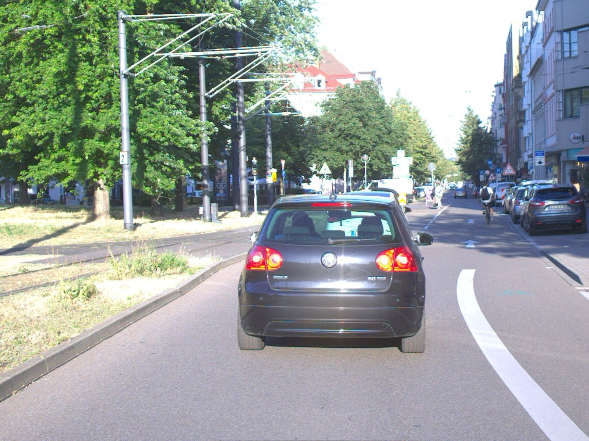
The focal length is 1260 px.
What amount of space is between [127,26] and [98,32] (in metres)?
1.01

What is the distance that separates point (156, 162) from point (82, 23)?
19.3 feet

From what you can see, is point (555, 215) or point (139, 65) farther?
point (139, 65)

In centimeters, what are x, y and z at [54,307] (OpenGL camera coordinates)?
(-283, -102, -1492)

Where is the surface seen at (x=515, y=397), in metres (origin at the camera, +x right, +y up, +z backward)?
(1.62, -1.29, -9.26)

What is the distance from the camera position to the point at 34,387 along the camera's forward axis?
9505mm

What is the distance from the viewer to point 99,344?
467 inches

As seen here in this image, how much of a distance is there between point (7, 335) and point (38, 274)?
978 cm

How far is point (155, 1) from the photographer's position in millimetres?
46129

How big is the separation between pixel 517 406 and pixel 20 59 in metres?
37.8

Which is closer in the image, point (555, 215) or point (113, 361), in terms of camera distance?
point (113, 361)

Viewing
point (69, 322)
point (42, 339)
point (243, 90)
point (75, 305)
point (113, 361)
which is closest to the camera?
point (113, 361)

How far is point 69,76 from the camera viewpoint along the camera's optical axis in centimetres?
4262

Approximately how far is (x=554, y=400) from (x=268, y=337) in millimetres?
2619

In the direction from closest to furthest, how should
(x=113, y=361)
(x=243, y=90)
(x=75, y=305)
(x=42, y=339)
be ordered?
(x=113, y=361)
(x=42, y=339)
(x=75, y=305)
(x=243, y=90)

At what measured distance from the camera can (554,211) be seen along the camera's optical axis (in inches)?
1526

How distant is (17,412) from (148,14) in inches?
1557

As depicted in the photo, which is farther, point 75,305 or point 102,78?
point 102,78

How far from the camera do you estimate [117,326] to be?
12.7 meters

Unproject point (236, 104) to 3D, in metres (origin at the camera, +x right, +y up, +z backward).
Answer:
(-2.59, 5.15, -56.35)

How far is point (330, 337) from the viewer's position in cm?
1059

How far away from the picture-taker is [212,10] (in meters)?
46.5

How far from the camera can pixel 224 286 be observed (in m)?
19.0
